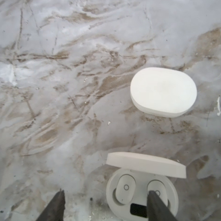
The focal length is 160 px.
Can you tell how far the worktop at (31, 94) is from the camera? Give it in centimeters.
20 cm
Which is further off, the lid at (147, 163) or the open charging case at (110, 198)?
the open charging case
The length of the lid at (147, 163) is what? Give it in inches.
2 in
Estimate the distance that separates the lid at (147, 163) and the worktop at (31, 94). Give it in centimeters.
16 cm
